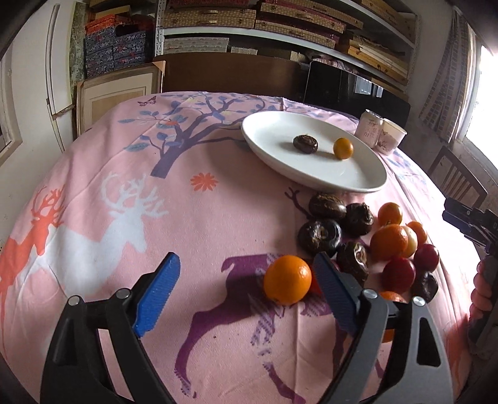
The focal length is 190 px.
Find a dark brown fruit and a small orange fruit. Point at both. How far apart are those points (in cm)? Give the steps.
Dark brown fruit: pixel (305, 143), depth ≈ 29.0 cm
Small orange fruit: pixel (343, 149), depth ≈ 29.5 cm
Gap in the image plane ≈ 7.5 cm
Depth gap = 29.5 - 29.0 = 0.5 cm
Straight-line distance = √(gap in the image plane² + depth gap²) = √(7.5² + 0.5²) = 7.5 cm
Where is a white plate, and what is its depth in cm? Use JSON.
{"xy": [357, 174], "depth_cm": 28.1}
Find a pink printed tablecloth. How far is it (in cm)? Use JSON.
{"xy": [125, 193], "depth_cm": 18.9}
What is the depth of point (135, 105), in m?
0.414
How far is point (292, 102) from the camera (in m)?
0.549
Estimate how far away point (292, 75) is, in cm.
95.3
